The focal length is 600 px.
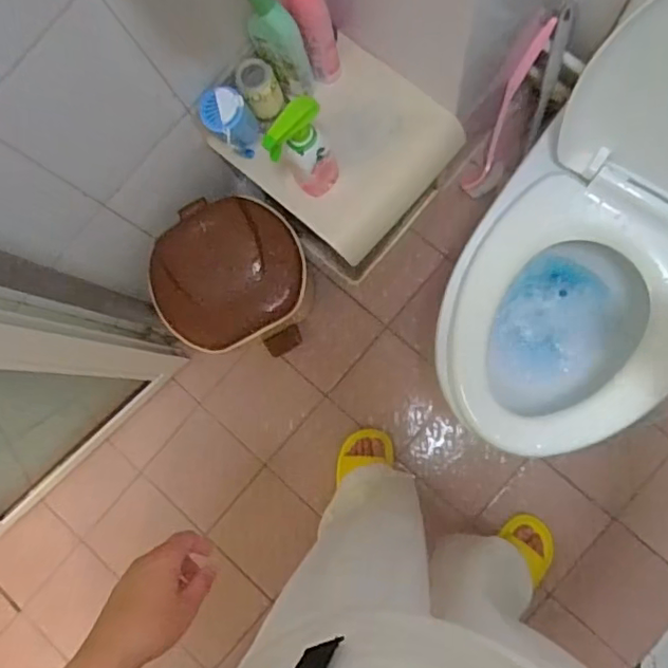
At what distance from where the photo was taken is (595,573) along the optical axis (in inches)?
47.41

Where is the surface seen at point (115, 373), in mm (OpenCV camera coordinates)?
(-457, 83, 1261)

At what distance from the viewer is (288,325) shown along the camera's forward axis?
128.7cm

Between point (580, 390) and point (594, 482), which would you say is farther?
point (594, 482)

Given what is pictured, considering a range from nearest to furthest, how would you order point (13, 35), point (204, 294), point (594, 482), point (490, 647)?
point (490, 647)
point (13, 35)
point (204, 294)
point (594, 482)

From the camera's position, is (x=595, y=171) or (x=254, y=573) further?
(x=254, y=573)

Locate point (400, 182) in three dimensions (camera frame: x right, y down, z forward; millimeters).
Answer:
(109, -250, 993)

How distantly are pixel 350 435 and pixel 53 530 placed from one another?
677mm

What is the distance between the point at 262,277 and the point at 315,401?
1.167 feet

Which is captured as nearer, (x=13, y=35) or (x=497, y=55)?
(x=13, y=35)

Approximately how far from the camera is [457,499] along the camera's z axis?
49.18 inches

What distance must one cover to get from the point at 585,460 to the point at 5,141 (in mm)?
1128

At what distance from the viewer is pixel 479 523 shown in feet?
4.05

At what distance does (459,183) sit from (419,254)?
0.17 meters

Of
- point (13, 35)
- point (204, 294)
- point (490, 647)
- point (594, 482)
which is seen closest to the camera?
point (490, 647)

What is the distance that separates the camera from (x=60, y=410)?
129.4 cm

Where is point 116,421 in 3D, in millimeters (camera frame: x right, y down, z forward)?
(-470, 189, 1304)

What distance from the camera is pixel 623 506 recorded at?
1.21 metres

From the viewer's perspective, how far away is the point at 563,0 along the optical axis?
3.318 feet

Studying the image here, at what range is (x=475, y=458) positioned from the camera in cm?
125.3

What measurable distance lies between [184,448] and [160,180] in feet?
1.98

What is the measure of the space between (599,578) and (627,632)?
11.1cm

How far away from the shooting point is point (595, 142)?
881 millimetres
